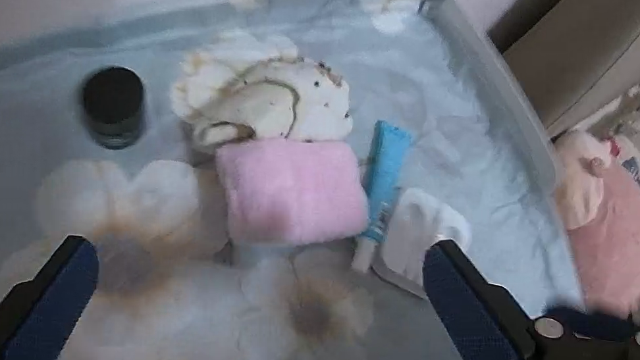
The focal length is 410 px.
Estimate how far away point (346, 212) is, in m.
0.229
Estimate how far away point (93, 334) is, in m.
0.183
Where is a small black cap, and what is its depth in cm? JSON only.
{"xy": [113, 95], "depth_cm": 21.9}
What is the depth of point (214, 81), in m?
0.276
